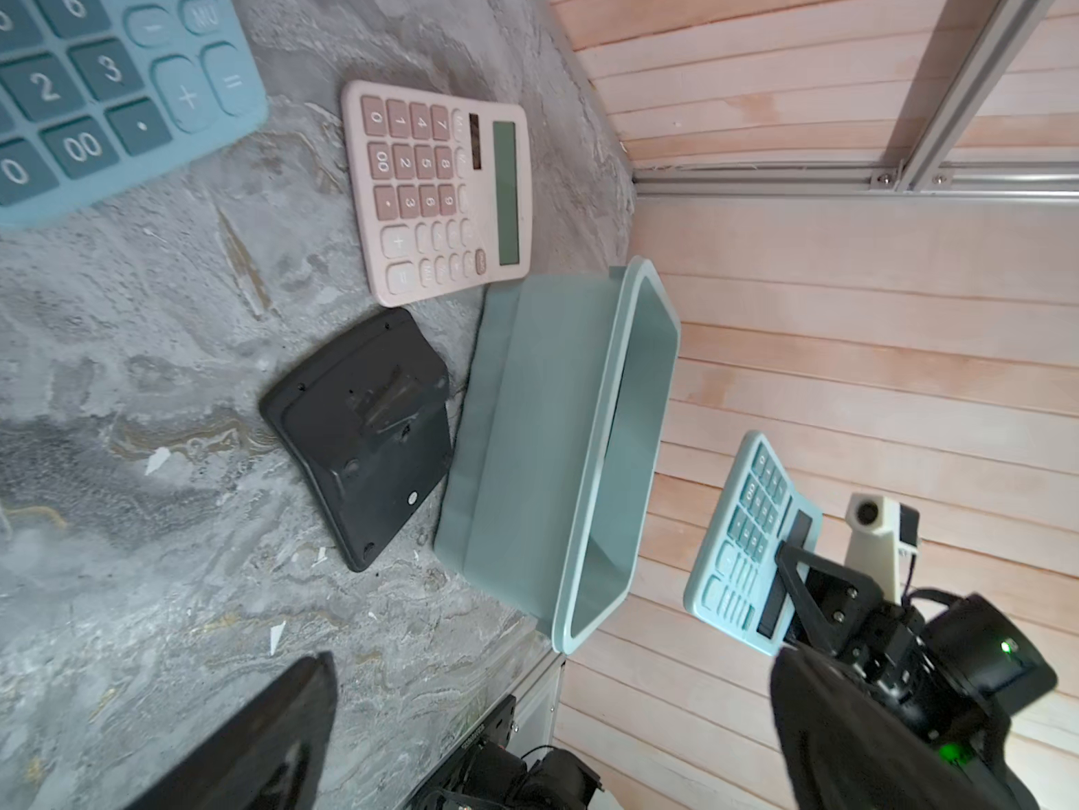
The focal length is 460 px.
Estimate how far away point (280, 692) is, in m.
0.08
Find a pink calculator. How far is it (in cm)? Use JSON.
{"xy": [438, 152], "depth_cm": 30.2}
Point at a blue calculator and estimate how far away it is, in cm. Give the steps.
Pixel: (764, 516)
Edge pixels: (727, 633), (787, 475)
Span in pixels = √((787 − 727)² + (633 − 475)²) = 169 px
True span ≈ 11.7 cm
Depth = focal length × true span / span in pixels = 460 × 11.7 / 169 = 31.8 cm
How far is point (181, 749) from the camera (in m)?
0.24
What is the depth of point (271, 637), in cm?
28.0
